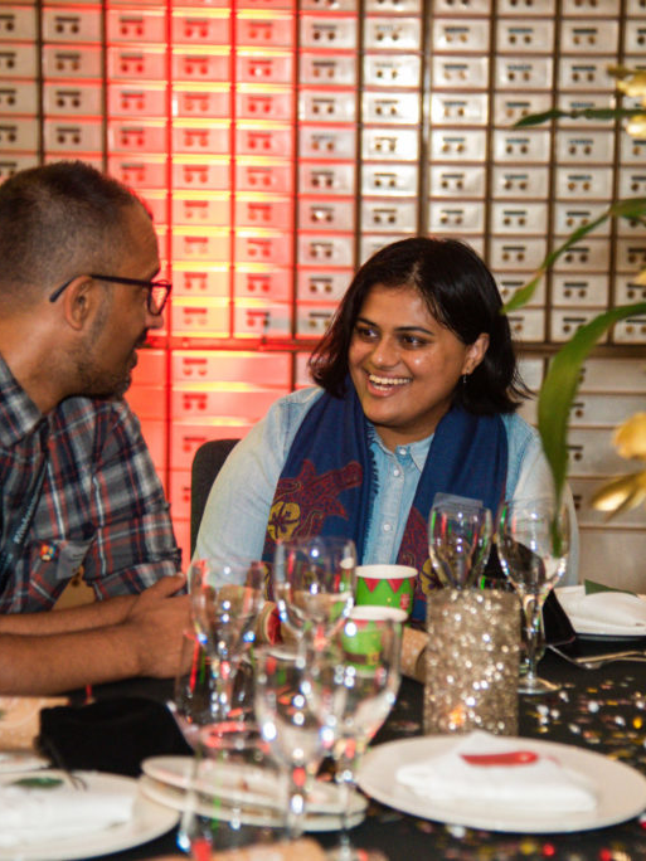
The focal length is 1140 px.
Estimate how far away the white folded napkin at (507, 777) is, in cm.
99.9
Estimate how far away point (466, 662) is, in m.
1.19
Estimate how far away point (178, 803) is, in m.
0.94
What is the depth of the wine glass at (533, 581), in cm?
146.1
